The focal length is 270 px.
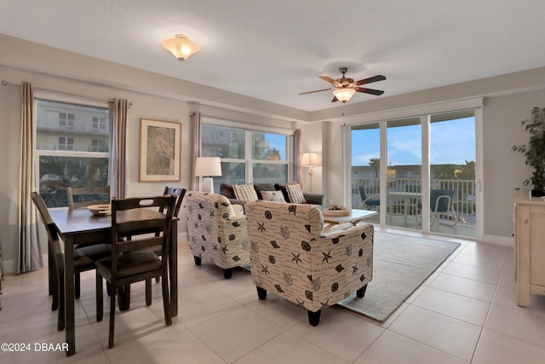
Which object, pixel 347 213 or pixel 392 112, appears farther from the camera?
pixel 392 112

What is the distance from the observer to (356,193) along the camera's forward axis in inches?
246

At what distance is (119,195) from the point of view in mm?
3758

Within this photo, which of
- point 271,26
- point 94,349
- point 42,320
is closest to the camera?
point 94,349

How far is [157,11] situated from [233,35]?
749 millimetres

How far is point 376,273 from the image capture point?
306 centimetres

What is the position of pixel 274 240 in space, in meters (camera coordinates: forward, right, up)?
(2.13, 0.02, -0.46)

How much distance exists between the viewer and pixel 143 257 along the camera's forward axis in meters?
2.08

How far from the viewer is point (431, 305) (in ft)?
7.69

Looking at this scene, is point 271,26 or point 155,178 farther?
point 155,178

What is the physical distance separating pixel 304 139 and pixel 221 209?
433 centimetres

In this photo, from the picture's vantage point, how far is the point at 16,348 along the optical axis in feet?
5.87

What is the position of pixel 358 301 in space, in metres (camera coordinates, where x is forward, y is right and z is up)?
(2.39, 0.75, -1.05)

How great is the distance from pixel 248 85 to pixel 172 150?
1.63 metres

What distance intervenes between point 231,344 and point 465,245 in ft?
13.3

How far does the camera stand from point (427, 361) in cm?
165

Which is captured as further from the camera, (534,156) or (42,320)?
(534,156)

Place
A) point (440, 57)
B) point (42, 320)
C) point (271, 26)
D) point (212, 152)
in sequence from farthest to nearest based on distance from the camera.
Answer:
point (212, 152)
point (440, 57)
point (271, 26)
point (42, 320)

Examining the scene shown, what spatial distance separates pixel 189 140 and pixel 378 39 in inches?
125

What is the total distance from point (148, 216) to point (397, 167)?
493 centimetres

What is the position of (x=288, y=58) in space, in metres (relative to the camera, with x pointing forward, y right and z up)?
(3.41, 0.20, 1.55)

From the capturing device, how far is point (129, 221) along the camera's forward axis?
1.84 metres

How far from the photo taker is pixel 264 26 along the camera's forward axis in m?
2.67
